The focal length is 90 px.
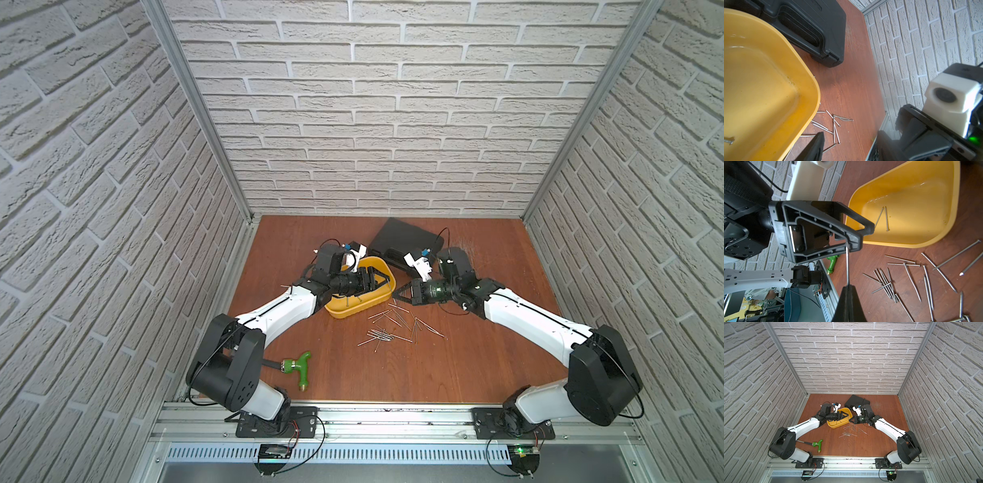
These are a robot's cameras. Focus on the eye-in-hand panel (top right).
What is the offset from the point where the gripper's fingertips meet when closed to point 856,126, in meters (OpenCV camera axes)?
(0.021, 0.113, 0.269)

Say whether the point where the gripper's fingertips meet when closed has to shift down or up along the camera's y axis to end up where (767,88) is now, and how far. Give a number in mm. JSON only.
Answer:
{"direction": "up", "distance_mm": 41}

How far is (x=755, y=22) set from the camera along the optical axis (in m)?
0.12

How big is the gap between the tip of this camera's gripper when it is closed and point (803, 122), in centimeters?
9.7

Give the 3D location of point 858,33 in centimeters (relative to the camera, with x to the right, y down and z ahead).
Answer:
(3.6, -26.2, 50.4)

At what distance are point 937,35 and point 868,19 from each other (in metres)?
0.42

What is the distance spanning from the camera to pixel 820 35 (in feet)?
0.69

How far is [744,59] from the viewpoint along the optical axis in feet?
0.48

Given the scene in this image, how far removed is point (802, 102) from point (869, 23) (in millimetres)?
681

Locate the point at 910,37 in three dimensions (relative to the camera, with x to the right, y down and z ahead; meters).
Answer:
(0.354, -0.253, 0.540)

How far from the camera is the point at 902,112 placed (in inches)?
6.24

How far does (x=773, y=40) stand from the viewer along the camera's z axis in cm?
13.8

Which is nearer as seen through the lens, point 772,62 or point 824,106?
point 772,62

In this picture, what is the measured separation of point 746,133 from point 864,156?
383 millimetres

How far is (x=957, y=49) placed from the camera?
0.45 meters

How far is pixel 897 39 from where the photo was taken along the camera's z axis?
57.9cm

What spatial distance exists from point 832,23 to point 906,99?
0.63 meters

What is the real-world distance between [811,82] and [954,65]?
21.1 cm

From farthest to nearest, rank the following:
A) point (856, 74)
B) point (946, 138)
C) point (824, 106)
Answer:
point (856, 74) → point (824, 106) → point (946, 138)

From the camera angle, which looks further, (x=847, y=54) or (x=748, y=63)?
(x=847, y=54)

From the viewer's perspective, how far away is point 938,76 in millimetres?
112

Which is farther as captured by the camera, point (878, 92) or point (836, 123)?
point (878, 92)

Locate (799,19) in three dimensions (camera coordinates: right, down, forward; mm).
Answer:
(-101, -118, 178)

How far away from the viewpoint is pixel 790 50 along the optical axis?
14.5cm

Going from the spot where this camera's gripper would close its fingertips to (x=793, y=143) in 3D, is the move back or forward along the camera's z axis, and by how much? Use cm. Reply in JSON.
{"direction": "forward", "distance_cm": 3.3}

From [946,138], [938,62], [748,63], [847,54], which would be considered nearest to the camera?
[946,138]

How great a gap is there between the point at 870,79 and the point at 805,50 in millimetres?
407
